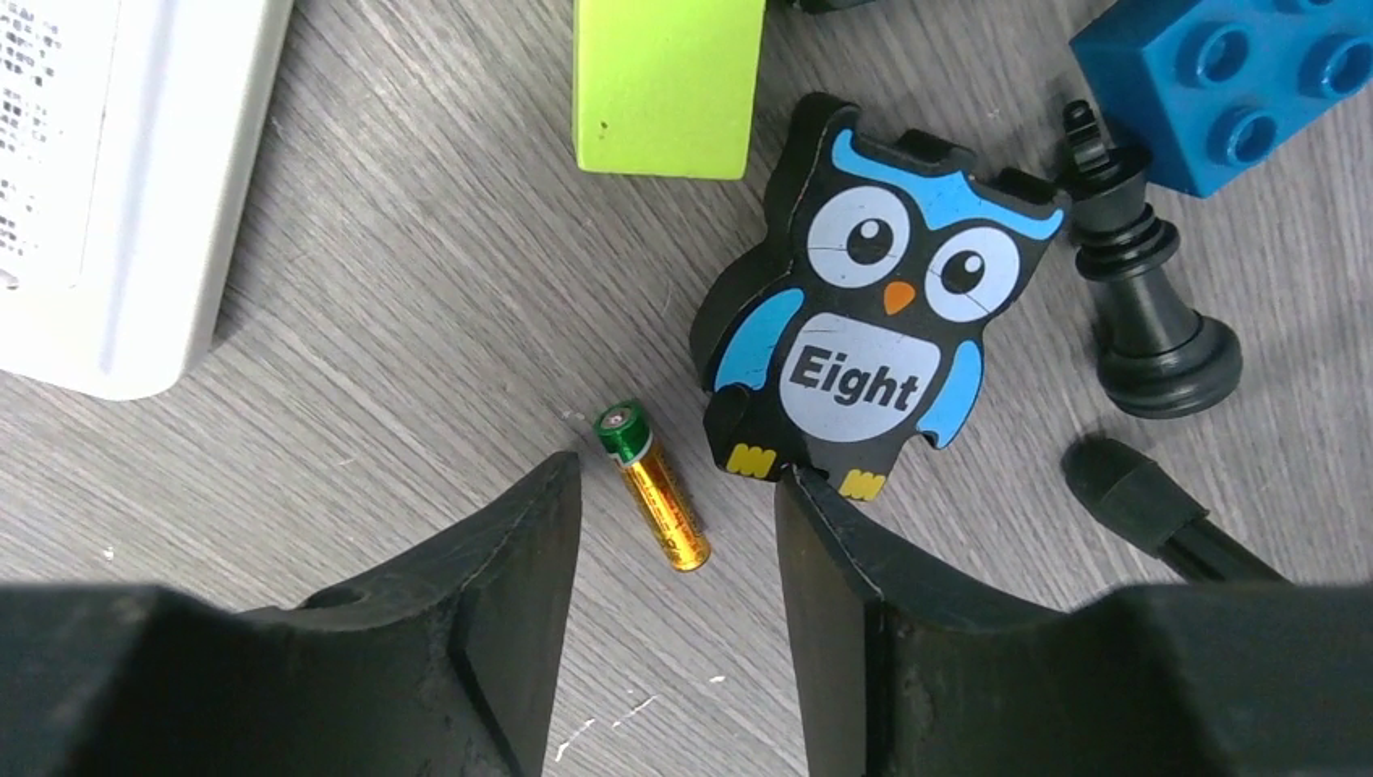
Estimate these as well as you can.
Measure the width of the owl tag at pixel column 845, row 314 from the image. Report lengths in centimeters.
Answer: Approximately 4.9cm.
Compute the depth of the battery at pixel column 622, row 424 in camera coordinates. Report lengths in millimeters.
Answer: Approximately 142mm.
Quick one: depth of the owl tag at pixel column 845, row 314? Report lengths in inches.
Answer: Approximately 4.8in.
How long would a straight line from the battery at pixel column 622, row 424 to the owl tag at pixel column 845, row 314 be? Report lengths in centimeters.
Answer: Approximately 5.0cm.
